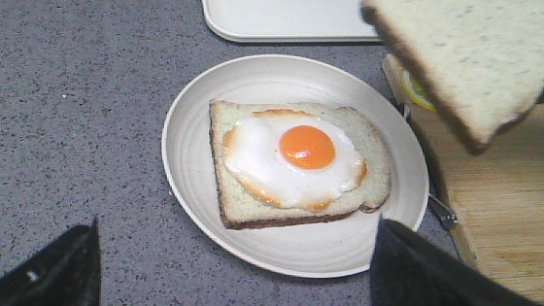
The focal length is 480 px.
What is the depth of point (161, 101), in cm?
39.4
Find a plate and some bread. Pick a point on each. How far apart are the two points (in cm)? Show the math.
Plate: at (331, 250), depth ≈ 33.0 cm
Bread: at (243, 211), depth ≈ 32.2 cm
Offset in the image plane ≈ 6.7 cm
Depth offset = 33.0 − 32.2 = 0.8 cm
Total distance = √(offset in the image plane² + depth offset²) = √(6.7² + 0.8²) = 6.7 cm
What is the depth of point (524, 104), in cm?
23.0
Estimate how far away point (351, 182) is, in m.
0.346
